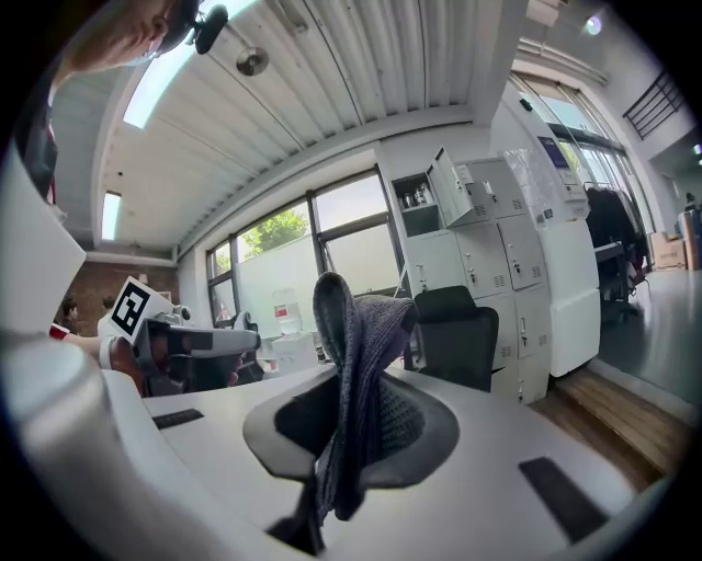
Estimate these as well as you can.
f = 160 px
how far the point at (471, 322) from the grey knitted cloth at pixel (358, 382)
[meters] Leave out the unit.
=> 0.89
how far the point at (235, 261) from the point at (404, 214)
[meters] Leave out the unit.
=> 2.82
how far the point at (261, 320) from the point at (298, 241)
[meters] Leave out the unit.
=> 1.33
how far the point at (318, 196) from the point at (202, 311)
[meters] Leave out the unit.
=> 3.02
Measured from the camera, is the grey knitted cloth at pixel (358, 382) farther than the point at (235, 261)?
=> No.
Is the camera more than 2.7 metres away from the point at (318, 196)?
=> No.
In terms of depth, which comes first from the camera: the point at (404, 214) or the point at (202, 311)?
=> point at (404, 214)
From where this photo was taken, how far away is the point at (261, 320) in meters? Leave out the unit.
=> 2.34
